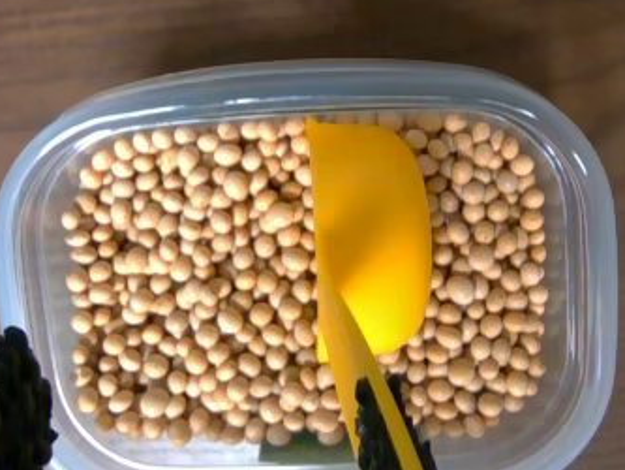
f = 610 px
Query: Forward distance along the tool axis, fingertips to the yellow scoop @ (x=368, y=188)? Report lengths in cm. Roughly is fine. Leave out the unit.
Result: 6
